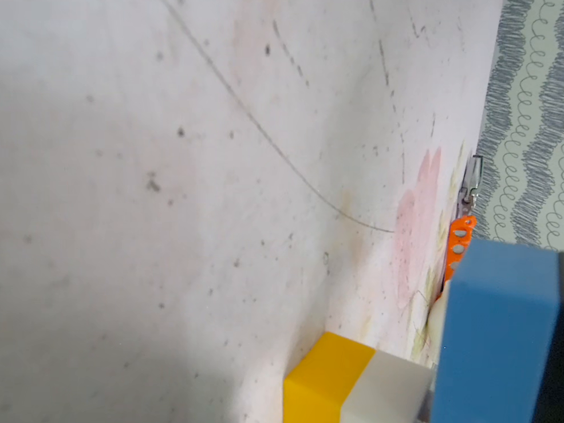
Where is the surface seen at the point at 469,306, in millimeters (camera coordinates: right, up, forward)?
(40, -20, 86)

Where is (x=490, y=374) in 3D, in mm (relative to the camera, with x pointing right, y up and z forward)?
(45, -33, 86)

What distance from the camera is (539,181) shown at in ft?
1.686

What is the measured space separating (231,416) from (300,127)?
7.2 centimetres

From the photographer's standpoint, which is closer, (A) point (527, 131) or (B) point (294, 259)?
(B) point (294, 259)

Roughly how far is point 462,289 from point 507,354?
0.015 meters

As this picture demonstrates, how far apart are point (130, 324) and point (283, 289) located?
5.3cm

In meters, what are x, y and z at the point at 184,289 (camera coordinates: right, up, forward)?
(-0.020, -0.014, 0.073)

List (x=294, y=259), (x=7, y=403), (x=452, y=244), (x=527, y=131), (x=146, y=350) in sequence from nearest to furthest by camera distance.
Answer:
1. (x=7, y=403)
2. (x=146, y=350)
3. (x=294, y=259)
4. (x=452, y=244)
5. (x=527, y=131)

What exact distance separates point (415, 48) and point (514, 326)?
13.5 cm

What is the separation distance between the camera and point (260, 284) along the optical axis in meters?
0.097

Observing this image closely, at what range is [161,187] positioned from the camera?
65 millimetres

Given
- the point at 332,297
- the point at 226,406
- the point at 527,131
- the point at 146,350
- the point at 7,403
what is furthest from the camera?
the point at 527,131

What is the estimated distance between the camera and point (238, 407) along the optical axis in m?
0.097

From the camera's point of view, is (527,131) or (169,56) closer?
(169,56)

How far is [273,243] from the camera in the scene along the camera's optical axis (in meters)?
0.100

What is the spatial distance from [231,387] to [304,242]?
0.044m

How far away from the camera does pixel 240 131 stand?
8.2 centimetres

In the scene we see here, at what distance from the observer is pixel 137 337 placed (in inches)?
2.52

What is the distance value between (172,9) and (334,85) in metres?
0.063

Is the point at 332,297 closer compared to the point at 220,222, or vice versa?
the point at 220,222

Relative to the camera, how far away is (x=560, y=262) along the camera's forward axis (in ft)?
0.308

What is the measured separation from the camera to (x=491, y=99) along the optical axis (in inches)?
20.65
